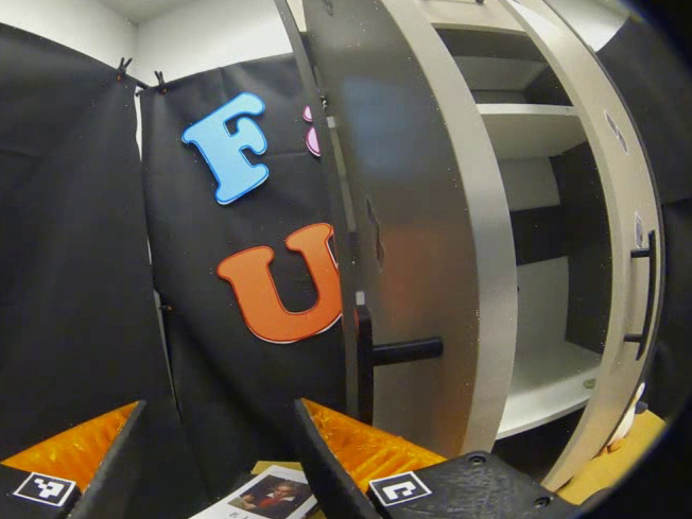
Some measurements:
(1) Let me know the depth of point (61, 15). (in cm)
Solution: 69.0 centimeters or so.
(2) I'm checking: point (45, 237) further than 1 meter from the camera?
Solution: no
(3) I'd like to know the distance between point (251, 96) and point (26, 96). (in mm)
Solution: roughly 630 millimeters
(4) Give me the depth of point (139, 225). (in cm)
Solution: It's about 79.6 centimeters away.
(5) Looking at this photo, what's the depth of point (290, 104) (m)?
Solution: Estimated at 0.887 meters.
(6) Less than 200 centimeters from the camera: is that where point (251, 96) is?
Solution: yes
